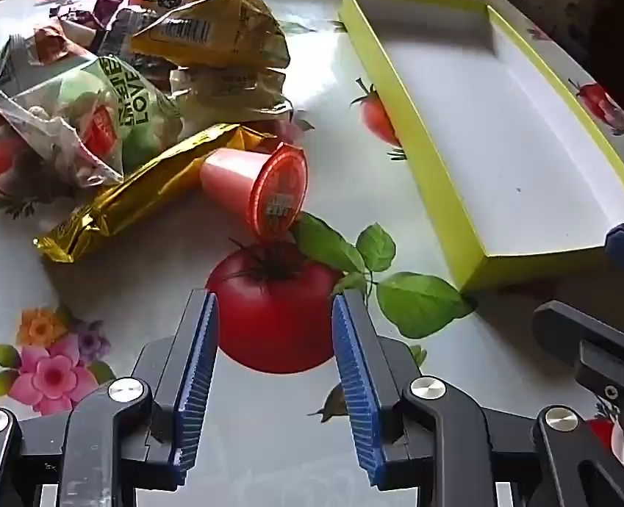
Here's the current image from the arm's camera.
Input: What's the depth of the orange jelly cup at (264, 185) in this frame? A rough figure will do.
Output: I'd say 19 centimetres.
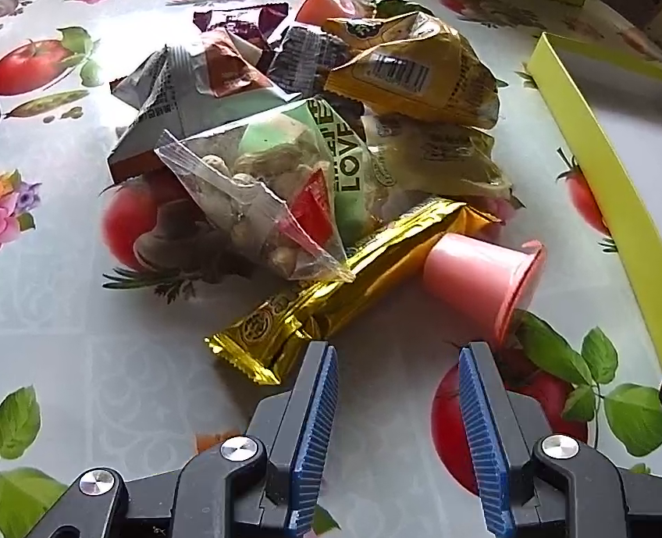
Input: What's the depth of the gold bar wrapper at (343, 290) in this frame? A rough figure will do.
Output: I'd say 17 centimetres.
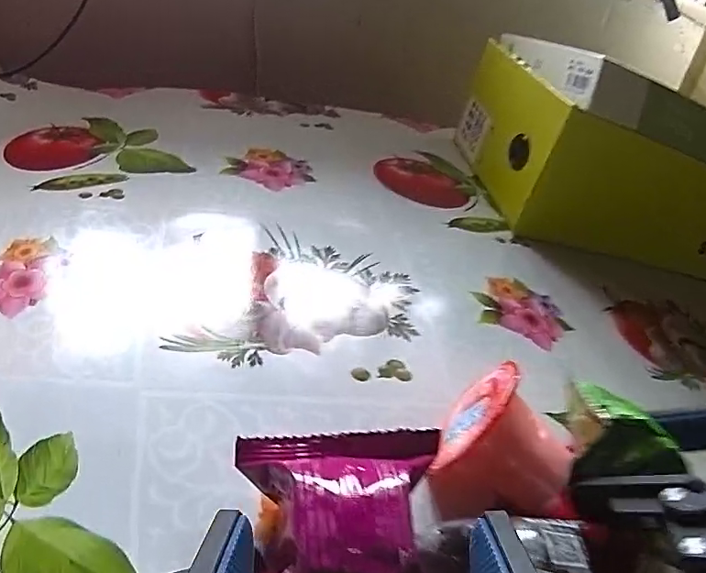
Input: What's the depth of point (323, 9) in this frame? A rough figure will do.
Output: I'd say 50 centimetres.
